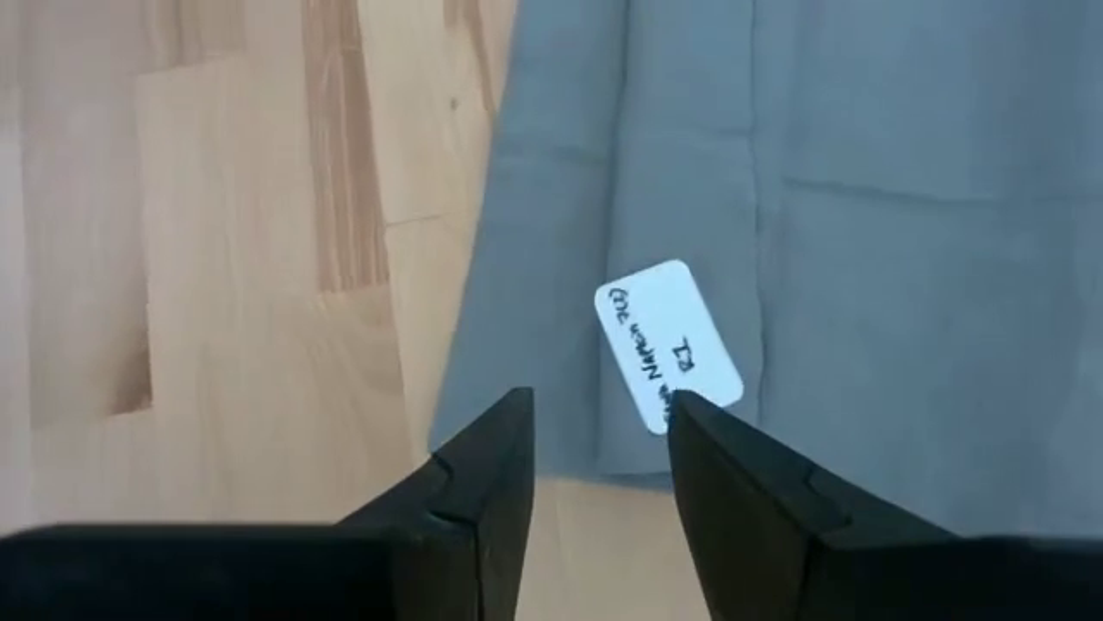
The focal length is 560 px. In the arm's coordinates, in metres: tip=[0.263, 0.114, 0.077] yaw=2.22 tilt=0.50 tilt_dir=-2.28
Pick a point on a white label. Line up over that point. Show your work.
White label: pixel (669, 345)
Spot straight below the gripper: (613, 399)
Offset right in the picture ≈ 0.019 m
Offset up in the picture ≈ 0.018 m
Picture right, in the arm's axes = (cos(yaw), sin(yaw)) = (cos(2.22), sin(2.22)) = (-0.605, 0.797)
Picture up, in the arm's axes = (-sin(yaw), cos(yaw)) = (-0.797, -0.605)
Move = offset right · picture right + offset up · picture up = 0.019 · (-0.605, 0.797) + 0.018 · (-0.797, -0.605) = (-0.026, 0.004) m
Target = tip + move = (0.263, 0.114) + (-0.026, 0.004) = (0.237, 0.118) m
Distance to move = √((-0.026)² + 0.004²) = 0.026 m
Lined up to begin with (within 0.02 m)? 0.026 ≥ 0.02, so no
